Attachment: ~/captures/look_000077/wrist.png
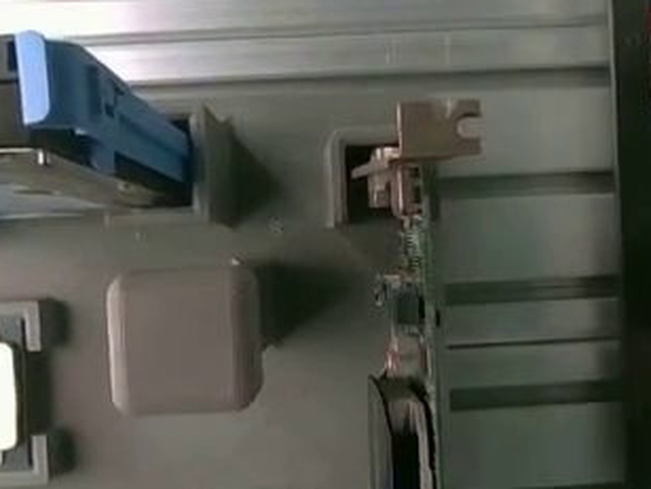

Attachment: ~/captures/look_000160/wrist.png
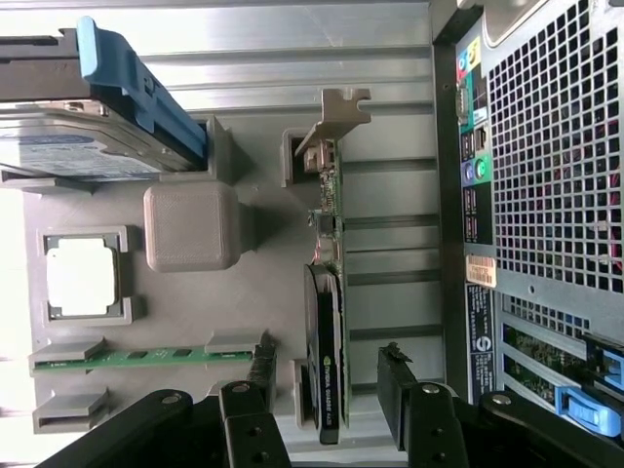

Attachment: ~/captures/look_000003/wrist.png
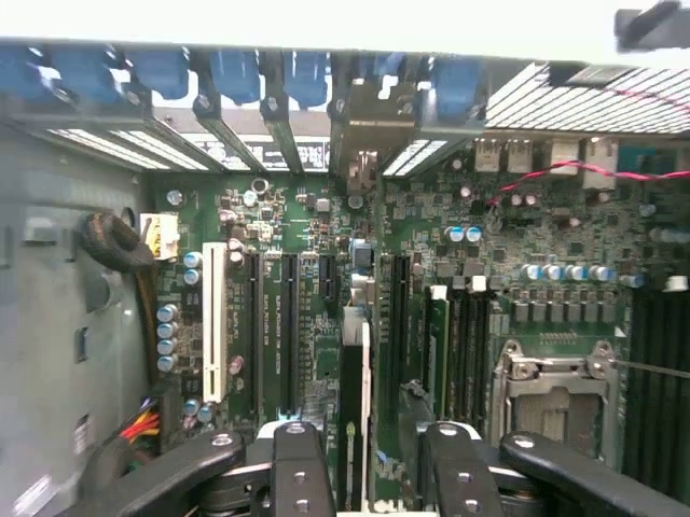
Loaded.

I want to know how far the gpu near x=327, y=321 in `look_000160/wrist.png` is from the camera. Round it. ~19 cm
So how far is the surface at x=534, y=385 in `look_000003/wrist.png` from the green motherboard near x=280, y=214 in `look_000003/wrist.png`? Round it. ~17 cm
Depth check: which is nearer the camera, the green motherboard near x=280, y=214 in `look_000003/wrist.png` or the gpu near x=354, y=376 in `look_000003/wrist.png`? The gpu
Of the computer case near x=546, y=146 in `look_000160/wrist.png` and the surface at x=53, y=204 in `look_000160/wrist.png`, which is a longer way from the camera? The surface at x=53, y=204 in `look_000160/wrist.png`
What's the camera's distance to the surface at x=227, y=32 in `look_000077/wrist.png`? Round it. ~31 cm
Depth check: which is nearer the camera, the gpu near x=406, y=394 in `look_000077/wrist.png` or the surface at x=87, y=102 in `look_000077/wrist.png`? The surface at x=87, y=102 in `look_000077/wrist.png`
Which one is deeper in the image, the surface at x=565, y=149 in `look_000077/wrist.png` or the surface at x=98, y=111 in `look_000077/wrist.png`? The surface at x=565, y=149 in `look_000077/wrist.png`
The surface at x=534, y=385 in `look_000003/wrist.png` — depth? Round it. ~24 cm
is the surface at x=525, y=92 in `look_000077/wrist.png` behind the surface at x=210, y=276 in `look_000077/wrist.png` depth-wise Yes
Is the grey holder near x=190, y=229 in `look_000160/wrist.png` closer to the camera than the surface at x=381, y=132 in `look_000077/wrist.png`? Yes
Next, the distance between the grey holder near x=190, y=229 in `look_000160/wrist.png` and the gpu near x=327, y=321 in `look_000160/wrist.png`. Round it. ~9 cm
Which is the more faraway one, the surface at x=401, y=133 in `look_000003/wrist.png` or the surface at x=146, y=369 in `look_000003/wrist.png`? The surface at x=146, y=369 in `look_000003/wrist.png`
